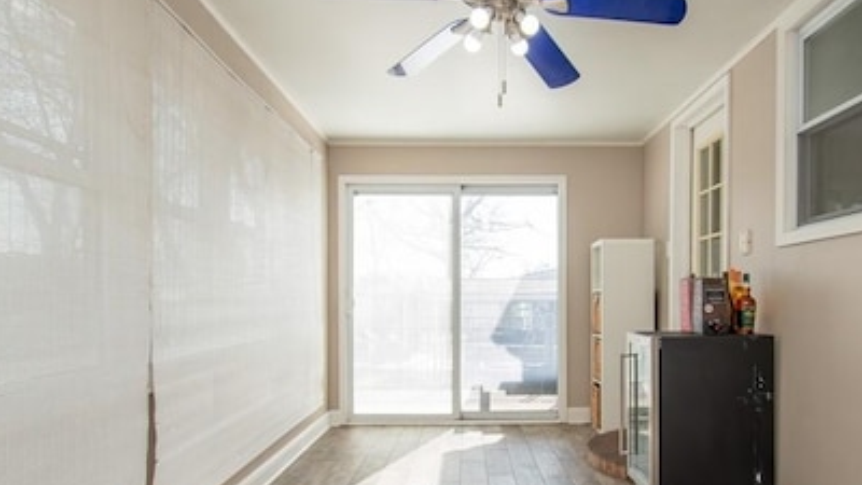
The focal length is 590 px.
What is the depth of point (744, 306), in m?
2.836
